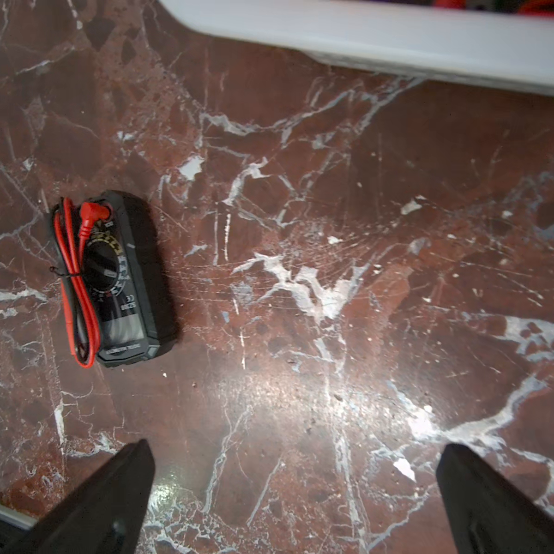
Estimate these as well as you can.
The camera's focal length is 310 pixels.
Query: sideways and vertical correction to aim the gripper at the basket seen at (436,47)?
A) right by 39 mm; up by 103 mm B) left by 39 mm; down by 103 mm C) right by 39 mm; down by 103 mm D) left by 39 mm; up by 103 mm
Result: A) right by 39 mm; up by 103 mm
Query: What's the lateral misalignment of the black multimeter seen at (119,282) relative to the jaws?
A) left by 129 mm B) right by 129 mm
Result: A) left by 129 mm
Query: How far forward must the end effector still travel before its fingertips draw even with the black multimeter seen at (119,282)?
A) 458 mm B) 253 mm C) 139 mm
Result: C) 139 mm
